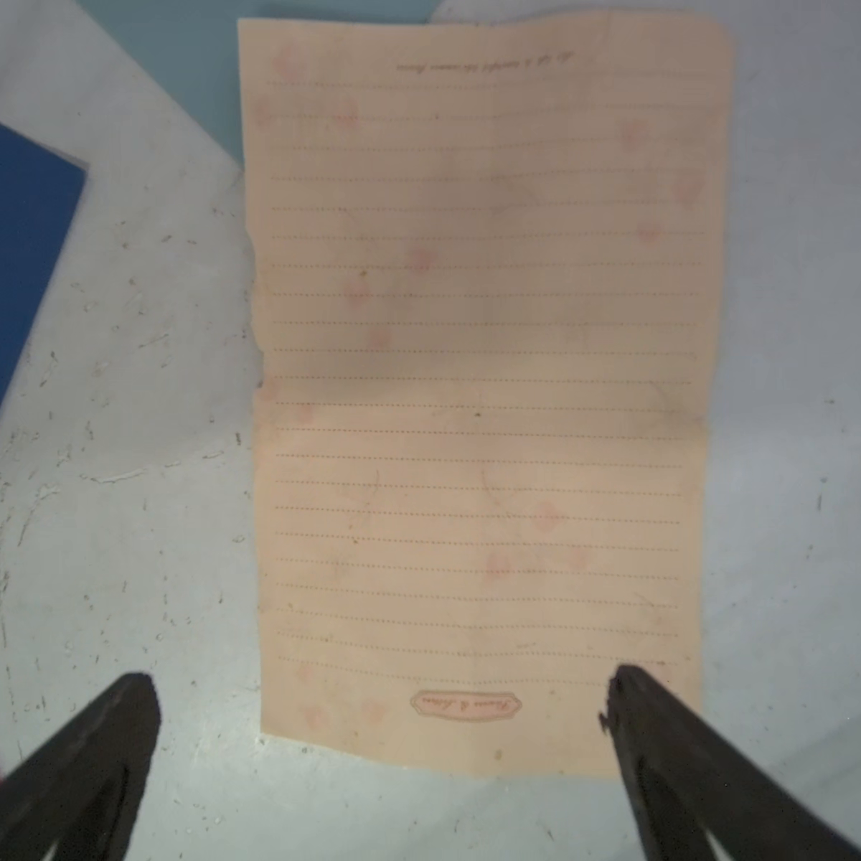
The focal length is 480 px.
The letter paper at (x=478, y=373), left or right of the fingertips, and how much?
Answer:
0.031 m right
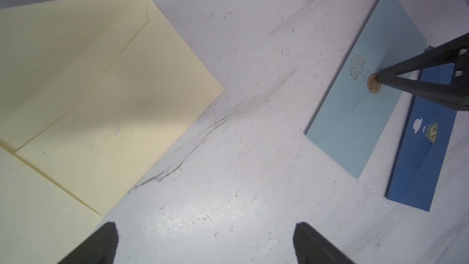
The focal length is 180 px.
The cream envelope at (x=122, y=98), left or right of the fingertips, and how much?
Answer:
0.080 m left
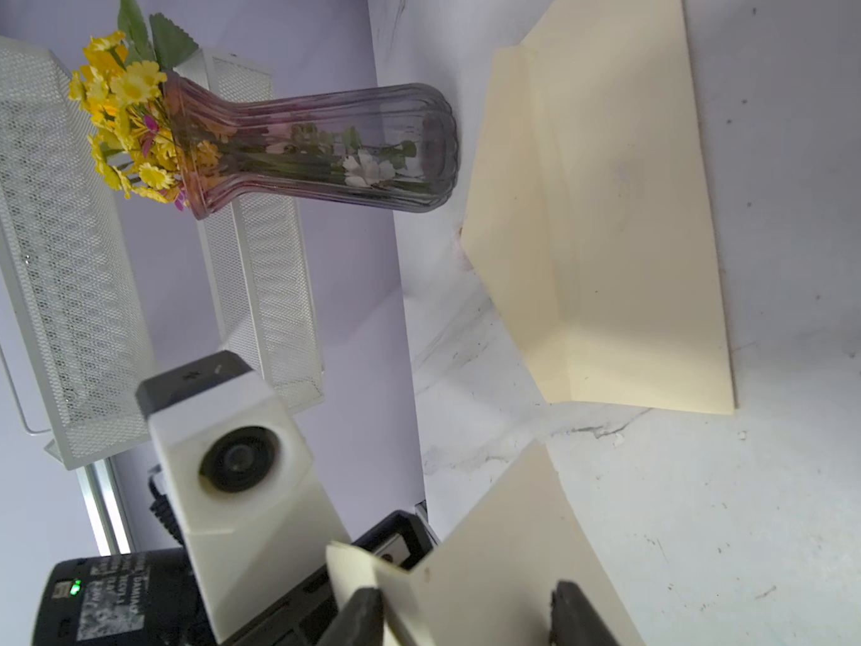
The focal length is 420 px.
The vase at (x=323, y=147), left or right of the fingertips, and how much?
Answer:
0.117 m left
